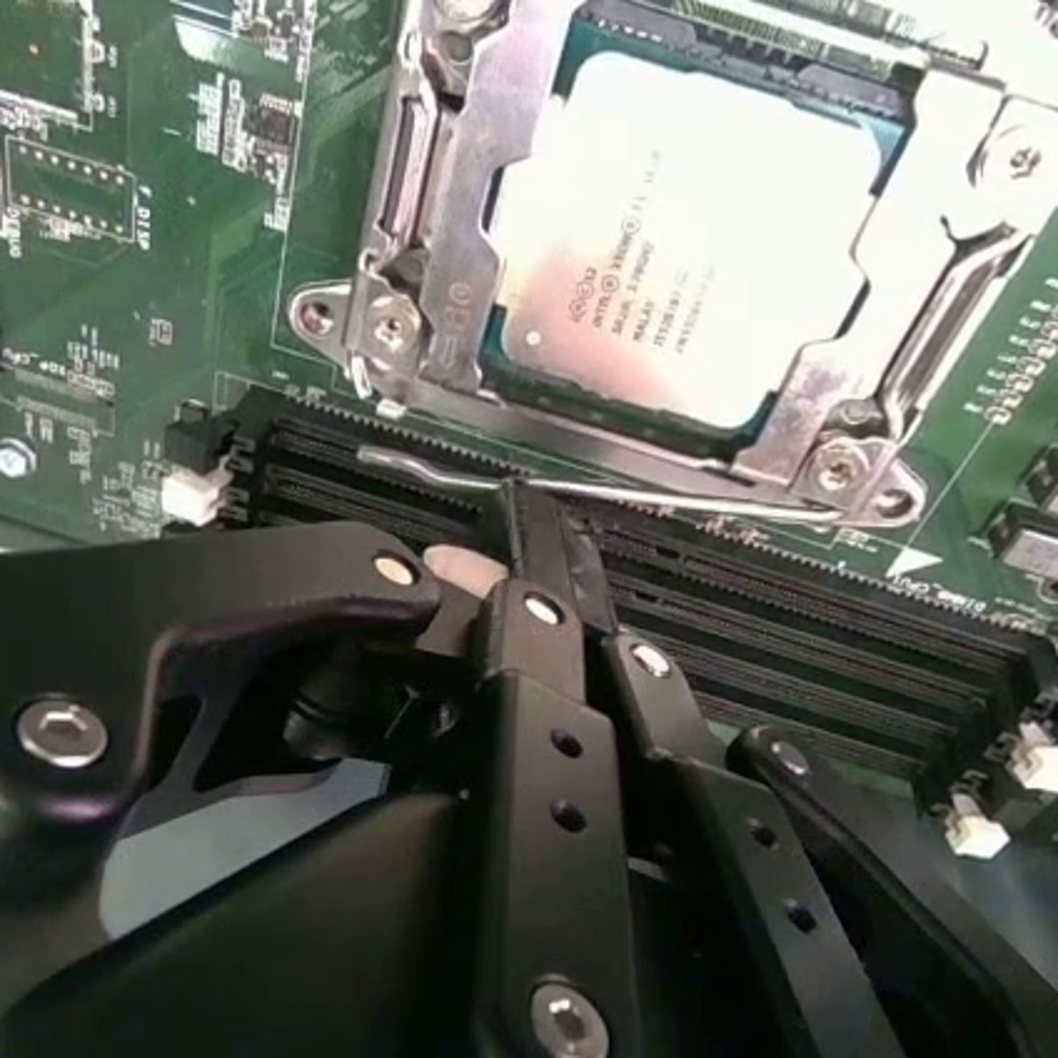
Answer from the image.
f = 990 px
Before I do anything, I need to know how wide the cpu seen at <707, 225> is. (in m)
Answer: 0.049
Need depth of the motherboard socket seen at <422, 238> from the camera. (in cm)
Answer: 13.7
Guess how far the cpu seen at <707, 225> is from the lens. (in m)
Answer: 0.127
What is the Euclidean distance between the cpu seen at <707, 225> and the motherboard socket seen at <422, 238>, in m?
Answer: 0.039
